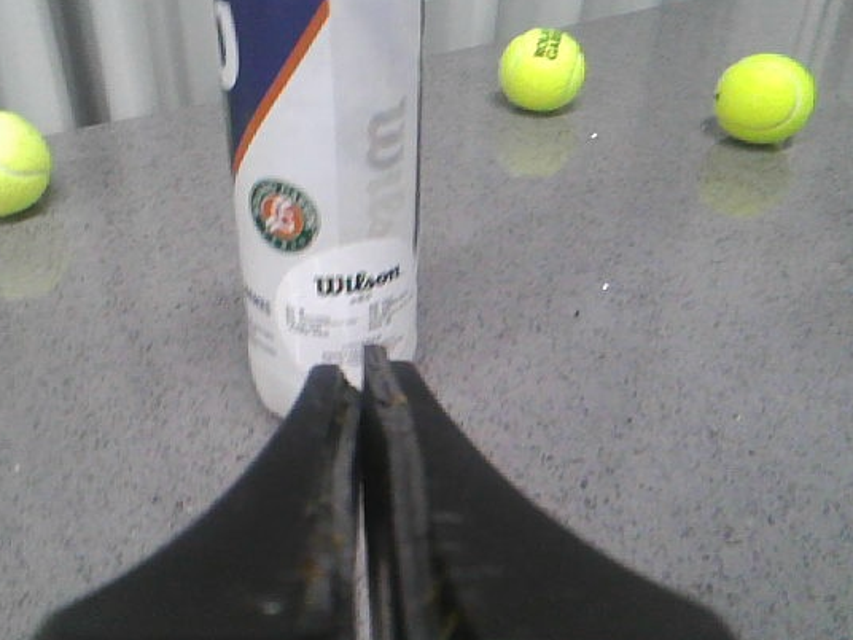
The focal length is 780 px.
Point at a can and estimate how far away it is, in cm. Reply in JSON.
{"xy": [320, 153], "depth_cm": 26.4}
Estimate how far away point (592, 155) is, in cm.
56.1
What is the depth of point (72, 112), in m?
0.653
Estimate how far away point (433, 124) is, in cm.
61.9
